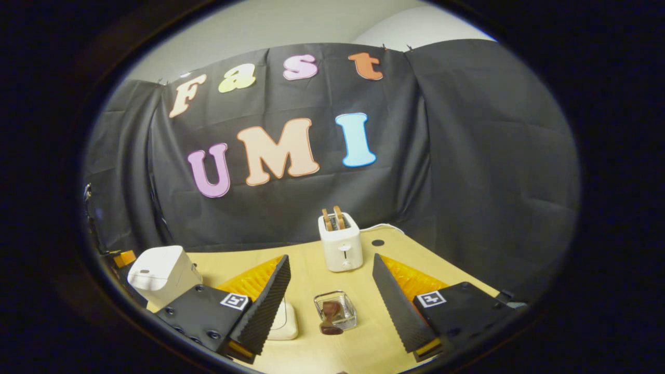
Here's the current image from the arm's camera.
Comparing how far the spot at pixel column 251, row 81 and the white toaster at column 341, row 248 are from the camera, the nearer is the white toaster at column 341, row 248.
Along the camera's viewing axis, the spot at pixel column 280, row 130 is 74.1 centimeters out.
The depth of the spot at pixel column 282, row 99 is 71.7 centimeters.
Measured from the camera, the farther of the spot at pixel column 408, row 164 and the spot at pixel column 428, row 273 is the spot at pixel column 408, row 164.
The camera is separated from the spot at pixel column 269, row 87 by 69.2 centimeters.
